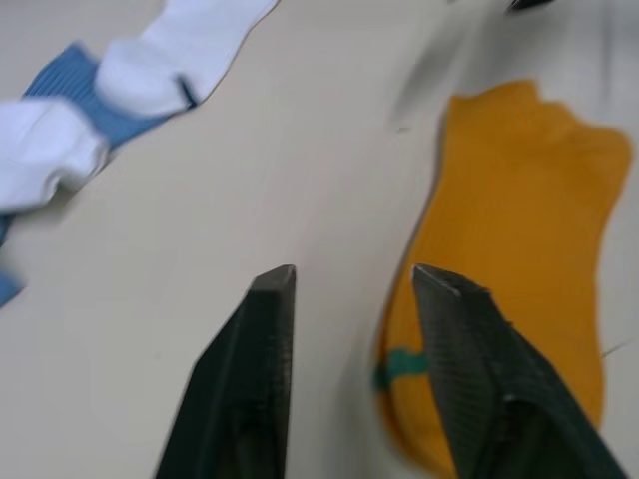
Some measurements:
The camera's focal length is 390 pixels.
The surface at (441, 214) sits 19.0 cm from the camera.
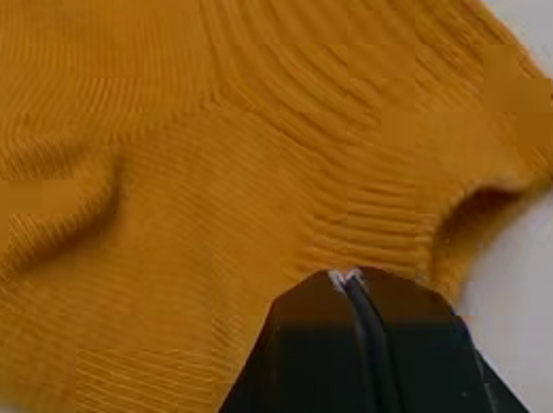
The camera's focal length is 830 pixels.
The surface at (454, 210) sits 10.8 cm from the camera.
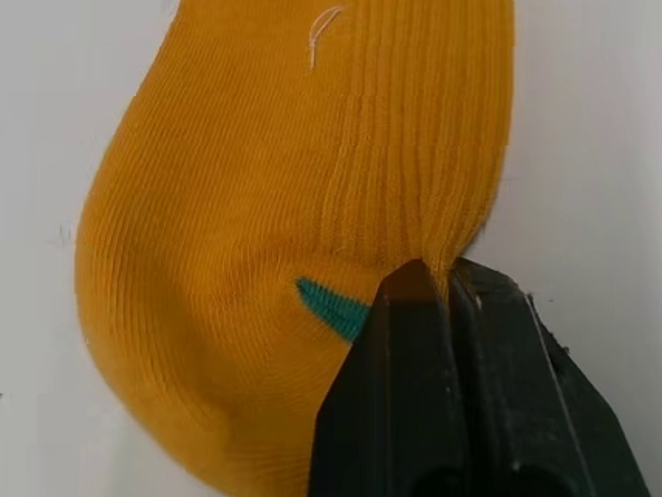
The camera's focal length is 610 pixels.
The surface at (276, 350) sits 9.6 cm from the camera.
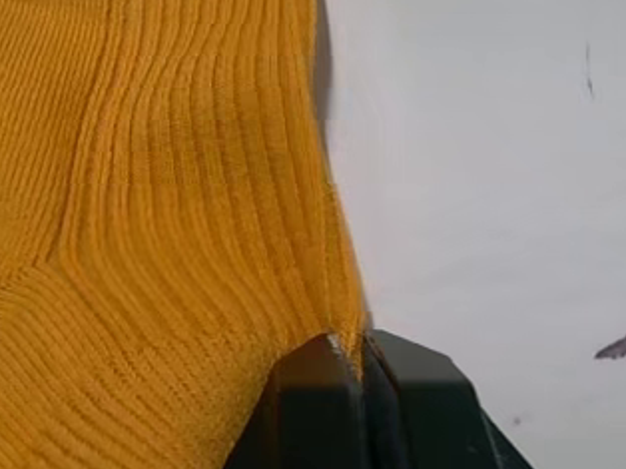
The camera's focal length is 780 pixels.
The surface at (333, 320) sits 10.1 cm from the camera.
